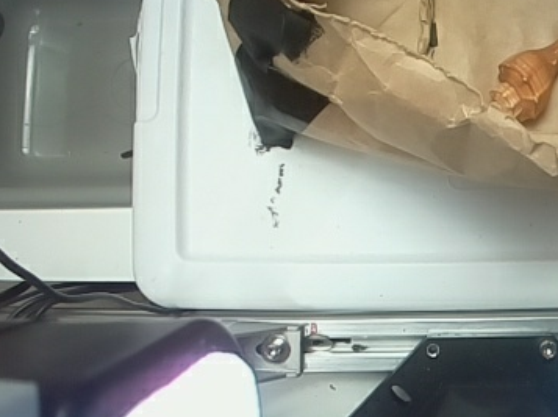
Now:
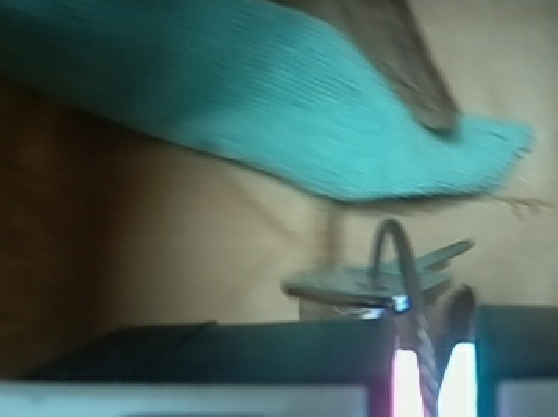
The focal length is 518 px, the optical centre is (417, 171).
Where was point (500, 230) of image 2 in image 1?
out of view
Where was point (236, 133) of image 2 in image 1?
out of view
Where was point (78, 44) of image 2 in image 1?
out of view
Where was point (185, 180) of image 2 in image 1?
out of view
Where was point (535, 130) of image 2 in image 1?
out of view
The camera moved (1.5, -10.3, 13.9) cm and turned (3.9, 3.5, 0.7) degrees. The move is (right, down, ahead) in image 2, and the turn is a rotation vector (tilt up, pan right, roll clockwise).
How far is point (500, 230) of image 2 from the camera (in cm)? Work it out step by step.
Match in image 1: out of view, so can't triangulate
Depth ≈ 17.2 cm
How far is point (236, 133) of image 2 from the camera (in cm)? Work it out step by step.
Match in image 1: out of view, so can't triangulate
Depth ≈ 16.3 cm
